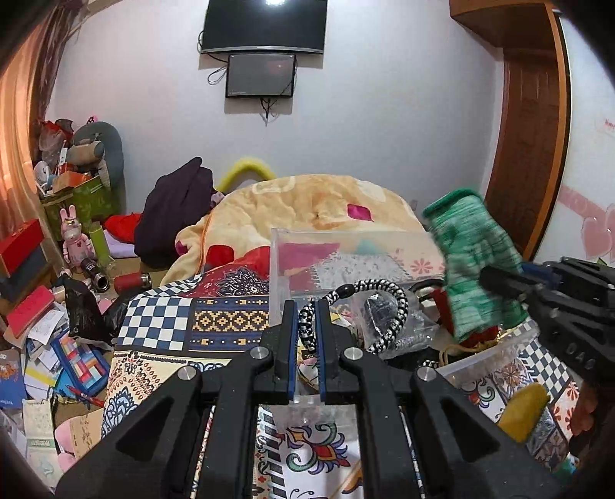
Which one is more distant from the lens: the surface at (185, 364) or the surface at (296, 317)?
That's the surface at (185, 364).

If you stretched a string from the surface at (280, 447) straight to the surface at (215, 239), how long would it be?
Best guess: 21.3 inches.

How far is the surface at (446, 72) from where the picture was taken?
48.3 inches or so.

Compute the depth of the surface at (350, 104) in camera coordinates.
I'd say 51.8 inches.

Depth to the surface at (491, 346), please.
That's 6.0 inches.

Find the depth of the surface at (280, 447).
Depth: 4.8 inches.

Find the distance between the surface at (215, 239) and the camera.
It's roughly 23.1 inches from the lens.

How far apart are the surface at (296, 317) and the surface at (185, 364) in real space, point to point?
Estimated: 5.5 inches.

